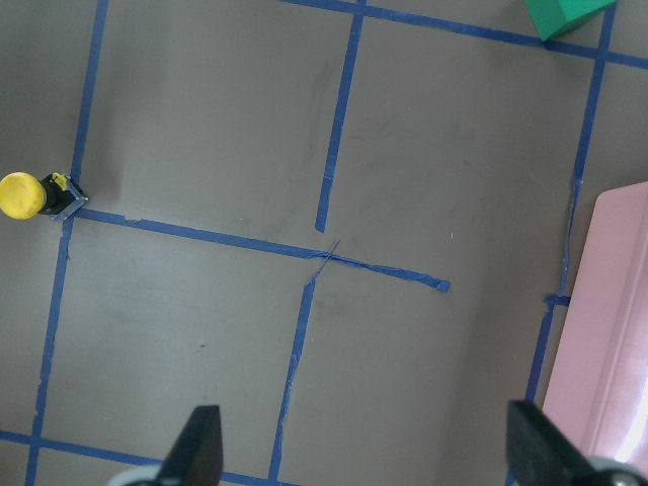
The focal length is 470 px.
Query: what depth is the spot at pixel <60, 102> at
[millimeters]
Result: 452
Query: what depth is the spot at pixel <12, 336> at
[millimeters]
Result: 468
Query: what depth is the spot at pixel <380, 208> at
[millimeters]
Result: 457
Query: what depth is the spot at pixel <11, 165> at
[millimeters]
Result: 456
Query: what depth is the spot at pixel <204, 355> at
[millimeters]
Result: 468
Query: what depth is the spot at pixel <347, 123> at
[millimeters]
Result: 451
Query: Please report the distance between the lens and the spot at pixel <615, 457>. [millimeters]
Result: 369
